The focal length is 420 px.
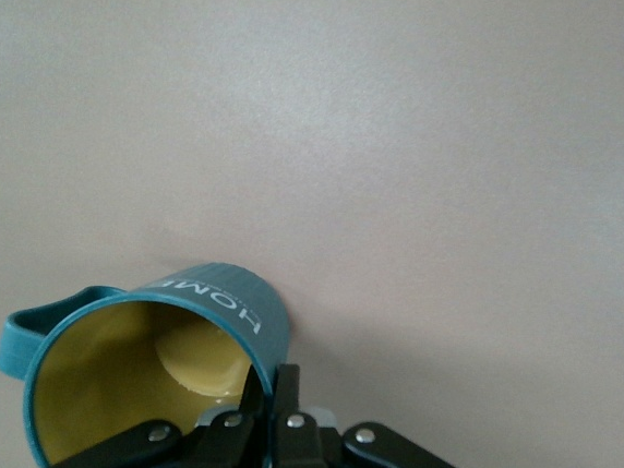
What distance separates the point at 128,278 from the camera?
244 mm

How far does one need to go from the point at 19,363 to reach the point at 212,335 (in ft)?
0.28

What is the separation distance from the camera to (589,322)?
0.766ft

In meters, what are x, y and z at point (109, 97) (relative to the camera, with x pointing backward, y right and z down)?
(-0.243, -0.118, -0.079)

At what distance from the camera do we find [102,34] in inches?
9.55

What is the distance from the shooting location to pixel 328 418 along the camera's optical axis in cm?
21.5

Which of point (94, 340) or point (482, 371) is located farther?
point (482, 371)

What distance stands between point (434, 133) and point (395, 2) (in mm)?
75

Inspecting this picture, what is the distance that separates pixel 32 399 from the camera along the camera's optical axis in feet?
0.46

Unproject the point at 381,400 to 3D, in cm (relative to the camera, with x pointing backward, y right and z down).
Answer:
(-24.1, 4.0, 9.6)

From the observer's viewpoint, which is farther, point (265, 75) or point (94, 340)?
point (265, 75)

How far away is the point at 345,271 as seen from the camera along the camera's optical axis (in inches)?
9.50

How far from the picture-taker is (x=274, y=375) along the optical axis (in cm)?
15.1

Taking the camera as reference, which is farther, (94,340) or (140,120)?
(140,120)

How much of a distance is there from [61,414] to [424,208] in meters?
0.19

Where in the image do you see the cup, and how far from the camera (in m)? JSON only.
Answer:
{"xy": [151, 378], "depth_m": 0.206}

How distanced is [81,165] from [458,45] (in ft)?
0.74

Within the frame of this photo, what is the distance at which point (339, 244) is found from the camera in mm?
241
